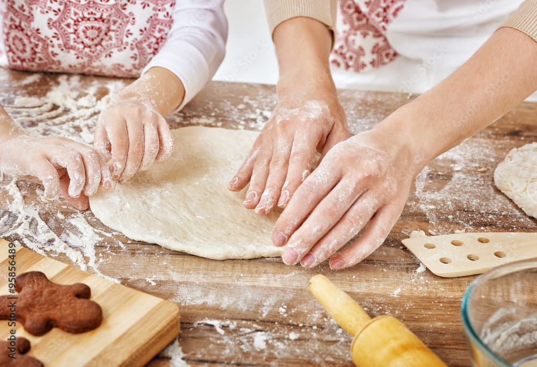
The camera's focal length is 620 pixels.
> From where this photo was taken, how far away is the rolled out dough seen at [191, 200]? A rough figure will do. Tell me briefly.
The rolled out dough seen at [191, 200] lies at roughly 34 inches from the camera.
